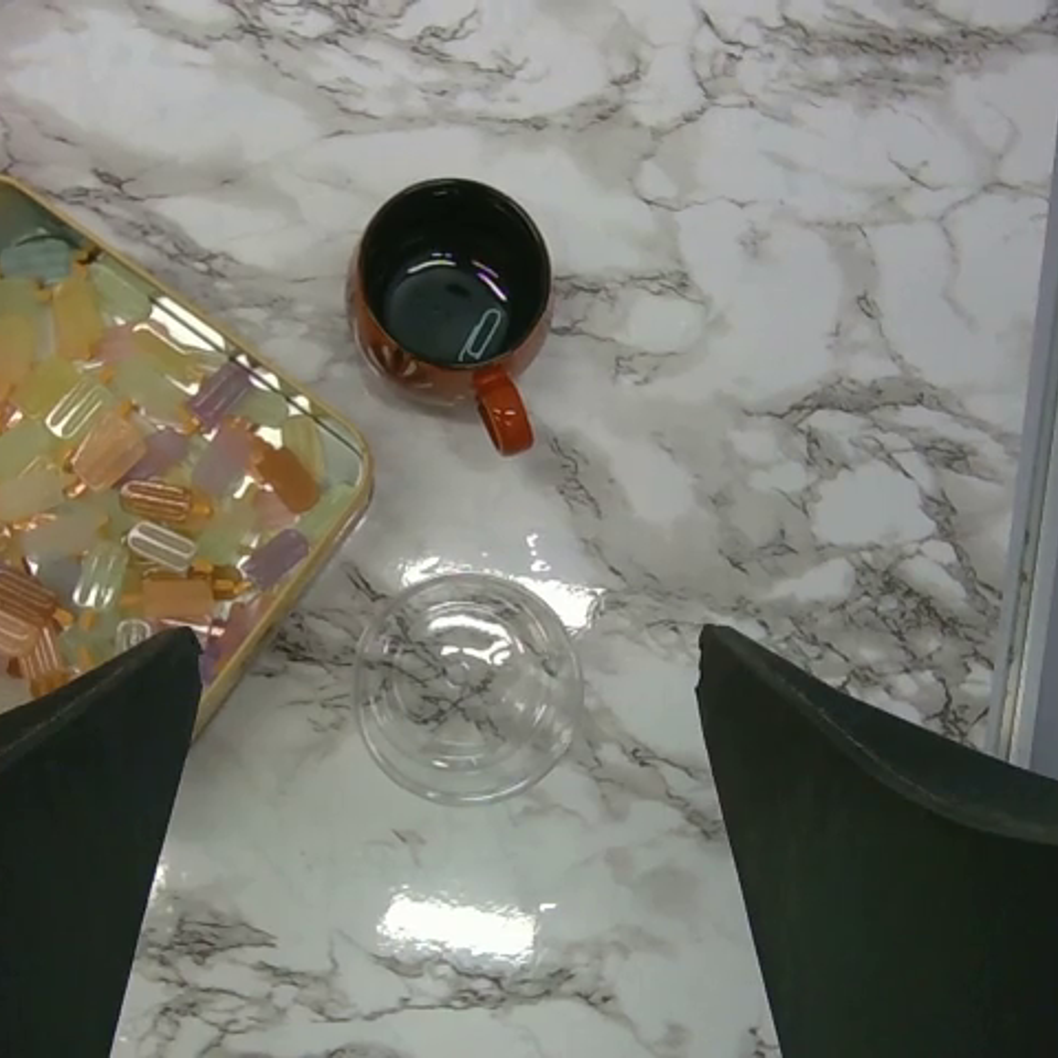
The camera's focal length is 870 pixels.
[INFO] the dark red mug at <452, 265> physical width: 7.3 centimetres
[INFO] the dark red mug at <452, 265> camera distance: 35.9 centimetres
